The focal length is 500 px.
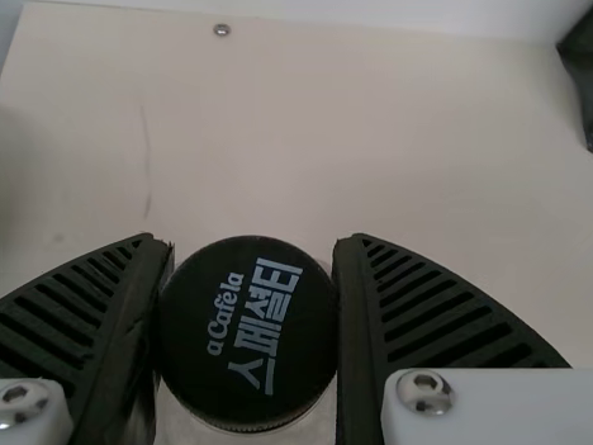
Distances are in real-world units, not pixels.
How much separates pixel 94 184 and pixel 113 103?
72 mm

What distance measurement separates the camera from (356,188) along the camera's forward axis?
378 mm

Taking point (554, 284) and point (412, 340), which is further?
point (554, 284)

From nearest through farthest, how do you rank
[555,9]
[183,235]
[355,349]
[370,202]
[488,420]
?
1. [488,420]
2. [355,349]
3. [183,235]
4. [370,202]
5. [555,9]

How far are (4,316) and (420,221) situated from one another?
0.322m

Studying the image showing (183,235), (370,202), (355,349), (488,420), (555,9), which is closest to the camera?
(488,420)

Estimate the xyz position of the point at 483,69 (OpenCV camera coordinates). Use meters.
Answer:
(0.171, -0.140, 0.448)

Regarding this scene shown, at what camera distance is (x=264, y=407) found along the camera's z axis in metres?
0.097

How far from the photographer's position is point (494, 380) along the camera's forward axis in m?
0.071

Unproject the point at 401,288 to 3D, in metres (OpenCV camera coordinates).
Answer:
(0.021, 0.013, 0.101)

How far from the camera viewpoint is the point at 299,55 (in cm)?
42.6

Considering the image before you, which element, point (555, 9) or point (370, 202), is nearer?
point (370, 202)

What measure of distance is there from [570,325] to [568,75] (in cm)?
24.2

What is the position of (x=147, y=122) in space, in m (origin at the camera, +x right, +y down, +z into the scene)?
(-0.115, -0.078, 0.377)

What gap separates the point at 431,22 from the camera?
0.448 metres

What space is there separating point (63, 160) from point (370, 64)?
265mm

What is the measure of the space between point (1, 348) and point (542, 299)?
361 mm

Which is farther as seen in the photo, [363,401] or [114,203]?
[114,203]

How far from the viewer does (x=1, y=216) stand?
13.06 inches

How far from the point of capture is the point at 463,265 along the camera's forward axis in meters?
0.364

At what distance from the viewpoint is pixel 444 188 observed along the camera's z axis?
389 millimetres

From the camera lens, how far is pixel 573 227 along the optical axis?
1.280ft

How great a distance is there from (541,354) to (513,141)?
377 millimetres
